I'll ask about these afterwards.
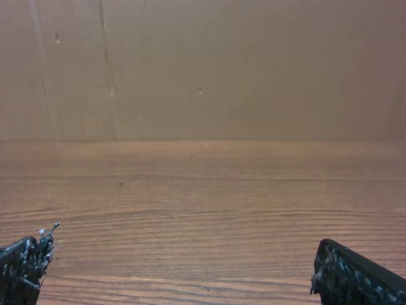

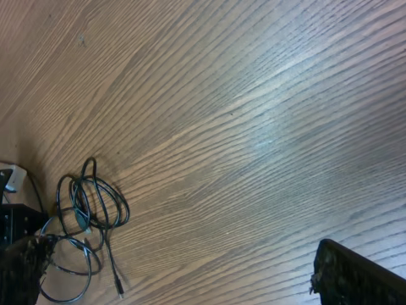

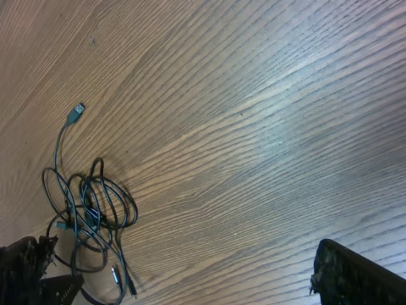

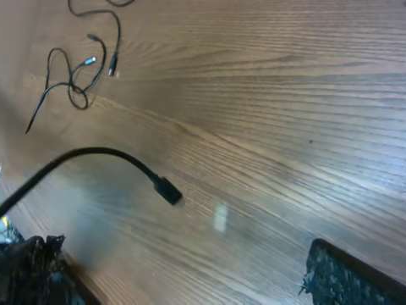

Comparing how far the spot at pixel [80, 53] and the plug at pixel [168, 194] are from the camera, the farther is the spot at pixel [80, 53].
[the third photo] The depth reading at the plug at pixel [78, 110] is 425 mm.
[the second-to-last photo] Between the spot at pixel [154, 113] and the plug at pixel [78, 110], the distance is 147 mm.
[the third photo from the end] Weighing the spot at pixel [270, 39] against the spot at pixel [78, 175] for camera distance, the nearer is the spot at pixel [270, 39].
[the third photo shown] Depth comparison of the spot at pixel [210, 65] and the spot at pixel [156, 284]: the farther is the spot at pixel [156, 284].
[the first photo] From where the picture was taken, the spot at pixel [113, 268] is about 306 mm away.
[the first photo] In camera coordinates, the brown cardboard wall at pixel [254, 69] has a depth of 573 mm.
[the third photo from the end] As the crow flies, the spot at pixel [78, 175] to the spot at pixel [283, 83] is 345 mm.
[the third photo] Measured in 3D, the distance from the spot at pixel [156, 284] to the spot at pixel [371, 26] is 428 mm.
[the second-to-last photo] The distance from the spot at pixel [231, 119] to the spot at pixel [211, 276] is 218 mm.
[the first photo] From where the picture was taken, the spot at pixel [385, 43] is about 558 mm away.
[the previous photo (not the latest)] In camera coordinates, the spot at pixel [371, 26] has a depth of 252 mm.
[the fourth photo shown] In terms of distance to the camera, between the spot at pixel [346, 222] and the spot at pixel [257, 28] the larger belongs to the spot at pixel [257, 28].
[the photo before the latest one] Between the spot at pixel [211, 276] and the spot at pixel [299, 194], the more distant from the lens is the spot at pixel [211, 276].
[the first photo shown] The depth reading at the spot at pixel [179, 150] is 587 mm.
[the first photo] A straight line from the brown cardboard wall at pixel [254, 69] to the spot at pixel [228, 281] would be 422 mm long.
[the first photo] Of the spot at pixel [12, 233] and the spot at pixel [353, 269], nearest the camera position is the spot at pixel [353, 269].
